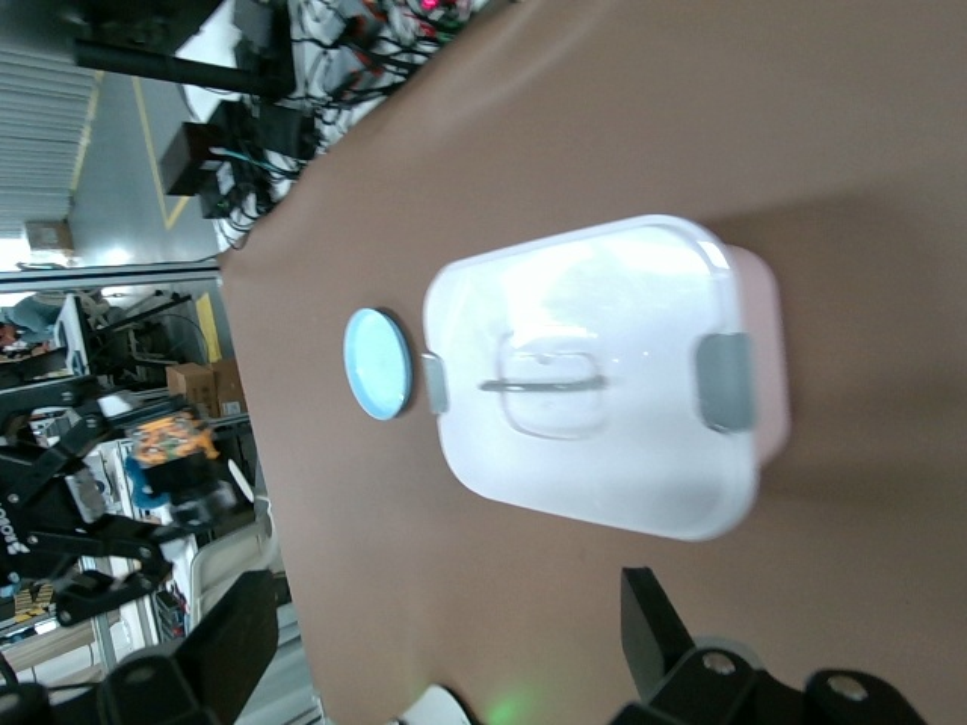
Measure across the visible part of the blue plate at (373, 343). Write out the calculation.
Real size ~ 18.1 cm
Opposite edges: (371, 309), (384, 418)
Size in the image = sqrt((384 - 371)**2 + (418 - 309)**2) = 110 px
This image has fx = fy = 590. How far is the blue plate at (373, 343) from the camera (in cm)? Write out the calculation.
Distance = focal length * real size / size in the image = 590 * 18.1 / 110 = 97.1 cm
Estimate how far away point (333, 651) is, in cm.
133.5
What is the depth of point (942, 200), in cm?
40.4
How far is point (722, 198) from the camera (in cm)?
51.5
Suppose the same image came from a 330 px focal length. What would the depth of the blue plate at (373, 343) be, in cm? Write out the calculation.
Distance = focal length * real size / size in the image = 330 * 18.1 / 110 = 54.3 cm
